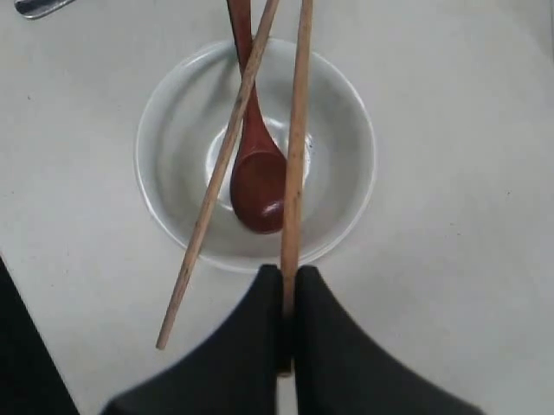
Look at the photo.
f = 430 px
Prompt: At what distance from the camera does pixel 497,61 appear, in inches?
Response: 11.8 inches.

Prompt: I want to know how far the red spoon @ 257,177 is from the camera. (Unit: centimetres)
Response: 25.2 centimetres.

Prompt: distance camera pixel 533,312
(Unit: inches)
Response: 11.0 inches.

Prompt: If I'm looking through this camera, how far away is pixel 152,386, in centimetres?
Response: 6.0 centimetres.

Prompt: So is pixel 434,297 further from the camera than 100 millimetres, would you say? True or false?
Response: True.

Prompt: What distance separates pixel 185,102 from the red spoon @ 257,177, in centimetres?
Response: 6.0 centimetres.

